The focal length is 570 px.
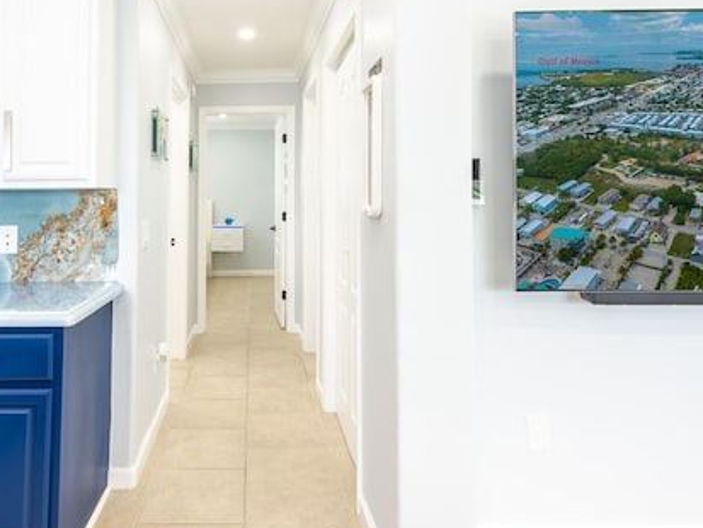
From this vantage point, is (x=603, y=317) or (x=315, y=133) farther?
(x=315, y=133)

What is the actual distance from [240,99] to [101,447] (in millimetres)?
3818

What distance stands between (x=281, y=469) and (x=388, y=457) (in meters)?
1.08

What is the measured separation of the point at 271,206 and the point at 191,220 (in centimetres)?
511

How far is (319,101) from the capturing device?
4029 mm

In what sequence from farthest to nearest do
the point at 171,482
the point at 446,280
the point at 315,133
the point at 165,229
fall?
the point at 315,133
the point at 165,229
the point at 171,482
the point at 446,280

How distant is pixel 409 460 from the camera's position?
173 cm

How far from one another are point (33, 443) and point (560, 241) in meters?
1.89

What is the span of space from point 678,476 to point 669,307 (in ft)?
2.08

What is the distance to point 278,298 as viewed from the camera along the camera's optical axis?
253 inches

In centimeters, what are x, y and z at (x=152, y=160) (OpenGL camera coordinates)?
(-104, 54, -295)

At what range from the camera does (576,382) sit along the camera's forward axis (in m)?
2.19

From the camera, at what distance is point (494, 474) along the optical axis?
215cm

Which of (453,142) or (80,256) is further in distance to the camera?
(80,256)

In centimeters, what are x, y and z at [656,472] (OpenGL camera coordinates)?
(113, -78, -221)

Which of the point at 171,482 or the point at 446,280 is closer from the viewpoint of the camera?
the point at 446,280

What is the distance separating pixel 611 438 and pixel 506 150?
44.9 inches

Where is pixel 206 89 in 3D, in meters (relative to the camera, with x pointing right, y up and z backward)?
(-1.36, 1.63, -5.37)

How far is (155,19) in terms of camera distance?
3.16 metres

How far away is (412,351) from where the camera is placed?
1742 mm

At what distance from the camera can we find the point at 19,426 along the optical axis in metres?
1.79

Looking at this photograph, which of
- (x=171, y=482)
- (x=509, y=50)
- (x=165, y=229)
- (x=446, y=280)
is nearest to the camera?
(x=446, y=280)

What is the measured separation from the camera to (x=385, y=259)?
197 cm
